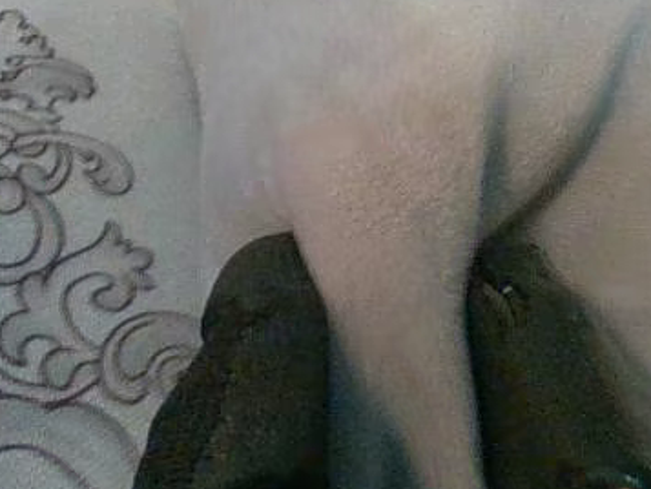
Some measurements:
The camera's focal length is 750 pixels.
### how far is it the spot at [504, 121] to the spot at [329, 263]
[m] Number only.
0.028

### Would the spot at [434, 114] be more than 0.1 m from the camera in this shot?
Nope.

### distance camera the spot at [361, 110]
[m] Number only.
0.090

